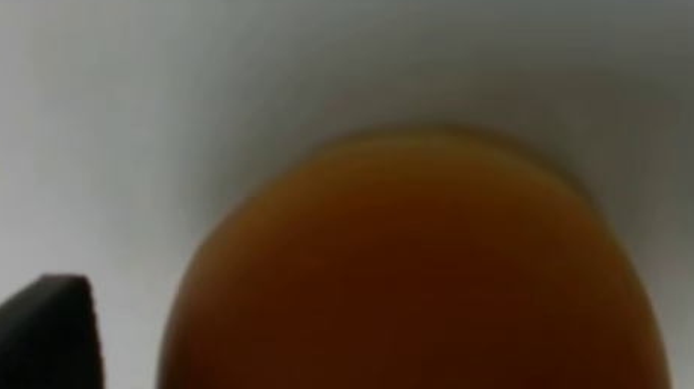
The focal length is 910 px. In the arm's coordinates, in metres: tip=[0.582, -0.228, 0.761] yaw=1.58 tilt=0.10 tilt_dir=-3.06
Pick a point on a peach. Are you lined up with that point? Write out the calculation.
Peach: pixel (414, 297)
Where the gripper would land: (454, 316)
Error right in the picture ≈ -0.005 m
Error up in the picture ≈ 0.007 m
Picture right, in the arm's axes = (cos(yaw), sin(yaw)) = (cos(1.58), sin(1.58)) = (-0.009, 1.000)
Picture up, in the arm's axes = (-sin(yaw), cos(yaw)) = (-1.000, -0.009)
Move = error right × picture right + error up × picture up = -0.005 × (-0.009, 1.000) + 0.007 × (-1.000, -0.009) = (-0.007, -0.005) m
New position = tip + move = (0.582, -0.228) + (-0.007, -0.005) = (0.575, -0.233) m
Distance to move = √((-0.007)² + (-0.005)²) = 0.009 m
Lined up (within 0.02 m)? 0.009 < 0.02, so yes
